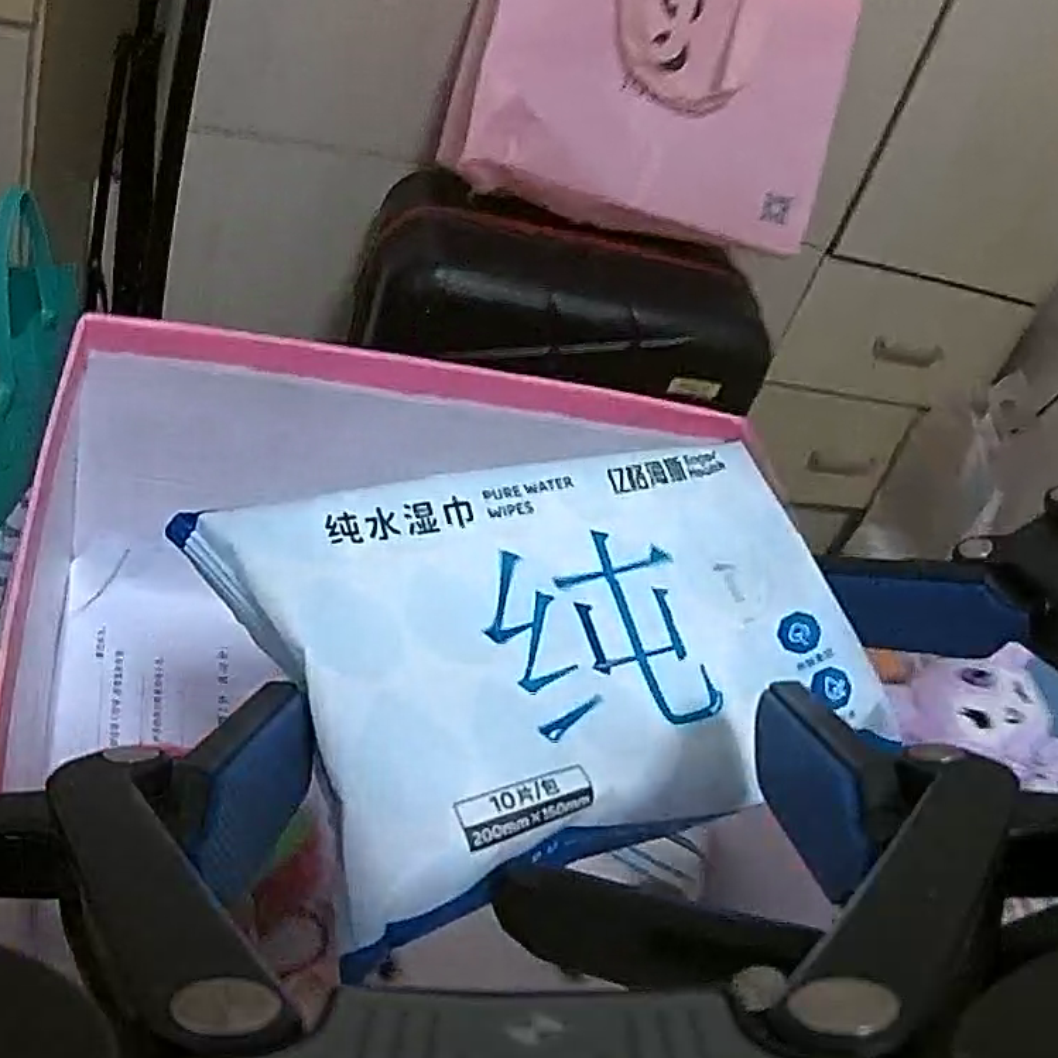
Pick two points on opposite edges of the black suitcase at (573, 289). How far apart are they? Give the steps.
Actual size ~ 35.4 cm
Edges: (365, 250), (763, 325)
Apparent size = sqrt((763 - 365)**2 + (325 - 250)**2) = 405 px
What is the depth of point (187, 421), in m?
0.29
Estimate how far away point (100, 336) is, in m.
0.27
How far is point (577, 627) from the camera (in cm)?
16.4
